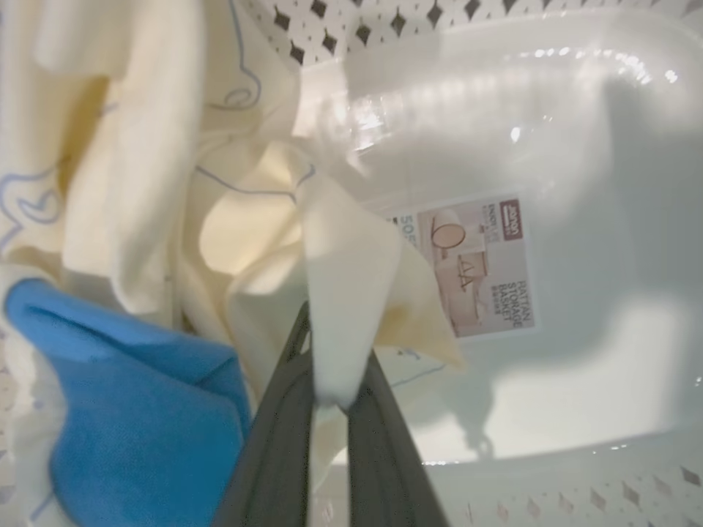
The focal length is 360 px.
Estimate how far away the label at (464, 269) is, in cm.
15.2
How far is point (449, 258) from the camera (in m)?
0.150
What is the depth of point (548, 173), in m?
0.138
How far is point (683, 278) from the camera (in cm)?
14.2
